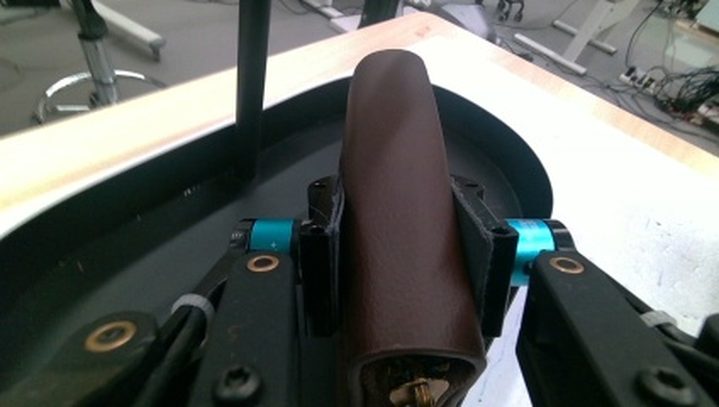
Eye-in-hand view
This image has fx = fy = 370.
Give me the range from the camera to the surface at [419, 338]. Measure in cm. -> 7.1 centimetres
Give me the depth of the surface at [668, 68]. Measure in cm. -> 245.7 centimetres
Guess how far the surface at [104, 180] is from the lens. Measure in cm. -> 14.4 centimetres
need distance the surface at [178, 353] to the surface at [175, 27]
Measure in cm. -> 186.0 centimetres
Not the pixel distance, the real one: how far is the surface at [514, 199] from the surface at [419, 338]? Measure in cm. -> 19.5 centimetres
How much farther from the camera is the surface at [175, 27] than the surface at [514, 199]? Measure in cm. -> 132.6 centimetres
